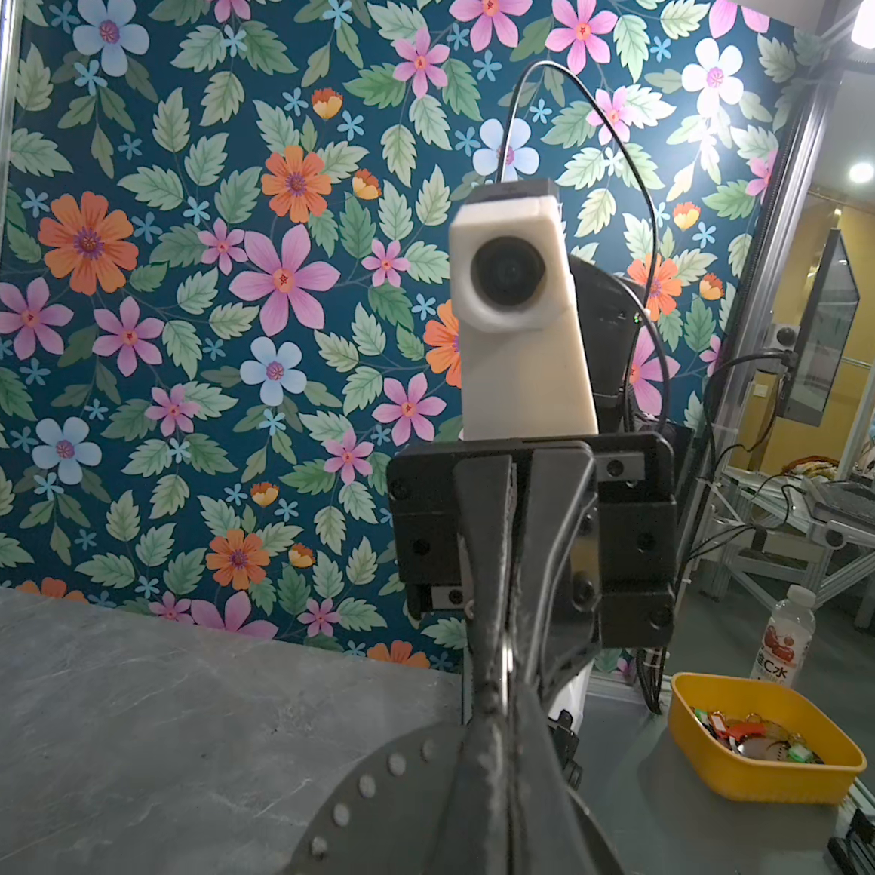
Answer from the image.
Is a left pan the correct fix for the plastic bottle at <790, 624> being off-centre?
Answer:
No.
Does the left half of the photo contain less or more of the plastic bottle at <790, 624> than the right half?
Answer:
Less.
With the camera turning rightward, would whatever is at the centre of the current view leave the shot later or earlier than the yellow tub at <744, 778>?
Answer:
Earlier.
